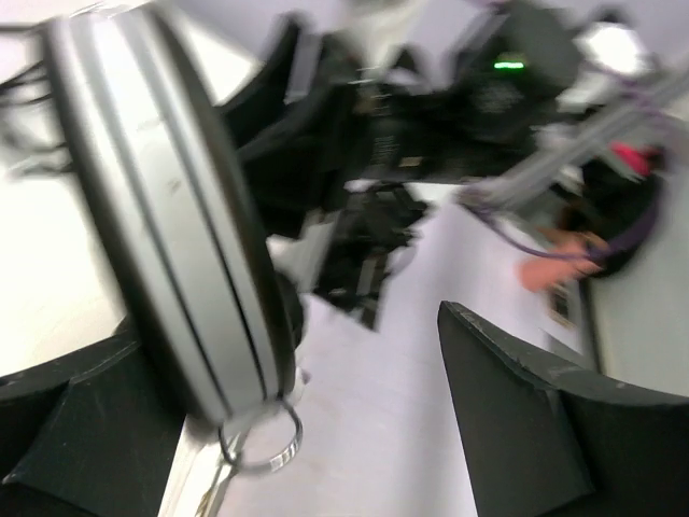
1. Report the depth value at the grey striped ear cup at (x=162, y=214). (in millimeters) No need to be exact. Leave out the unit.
96
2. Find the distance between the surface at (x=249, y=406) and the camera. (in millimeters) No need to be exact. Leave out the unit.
123
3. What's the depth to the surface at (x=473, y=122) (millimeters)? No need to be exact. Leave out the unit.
242
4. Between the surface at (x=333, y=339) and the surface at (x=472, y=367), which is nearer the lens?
surface at (x=472, y=367)
